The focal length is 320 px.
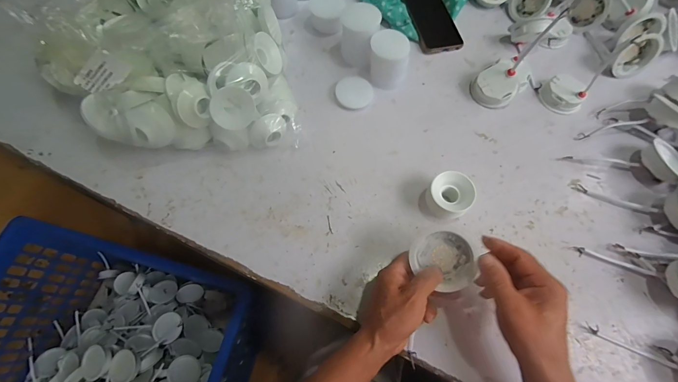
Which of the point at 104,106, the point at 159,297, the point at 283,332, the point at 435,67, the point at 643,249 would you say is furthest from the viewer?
the point at 283,332

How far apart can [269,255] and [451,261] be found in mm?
228

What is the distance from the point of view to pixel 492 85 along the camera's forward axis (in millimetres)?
502

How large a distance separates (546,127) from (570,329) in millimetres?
299

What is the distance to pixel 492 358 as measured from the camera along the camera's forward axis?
14.78 inches

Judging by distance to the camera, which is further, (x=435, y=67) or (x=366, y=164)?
(x=435, y=67)

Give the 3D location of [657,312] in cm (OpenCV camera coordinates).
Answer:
(40.3, 15.4, 40.4)

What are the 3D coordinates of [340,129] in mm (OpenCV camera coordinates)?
(2, -97, 499)

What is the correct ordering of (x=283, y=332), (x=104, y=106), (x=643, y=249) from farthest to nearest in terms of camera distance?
(x=283, y=332) → (x=643, y=249) → (x=104, y=106)

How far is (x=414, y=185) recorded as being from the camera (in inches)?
18.24

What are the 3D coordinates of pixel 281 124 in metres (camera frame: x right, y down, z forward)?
(-0.083, -0.096, 0.456)

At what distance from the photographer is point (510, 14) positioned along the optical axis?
23.96 inches

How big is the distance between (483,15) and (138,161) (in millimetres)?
658

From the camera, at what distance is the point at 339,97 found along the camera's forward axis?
517mm

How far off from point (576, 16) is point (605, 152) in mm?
284

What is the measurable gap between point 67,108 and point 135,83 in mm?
201

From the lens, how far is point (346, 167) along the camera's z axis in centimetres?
47.2

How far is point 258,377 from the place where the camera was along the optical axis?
1.017m

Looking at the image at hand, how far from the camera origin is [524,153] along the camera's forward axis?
486 millimetres

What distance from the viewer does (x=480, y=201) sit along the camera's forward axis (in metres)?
0.453

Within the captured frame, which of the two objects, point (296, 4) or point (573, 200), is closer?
point (573, 200)

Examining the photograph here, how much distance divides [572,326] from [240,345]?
0.774 m

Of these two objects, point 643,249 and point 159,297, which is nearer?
point 643,249
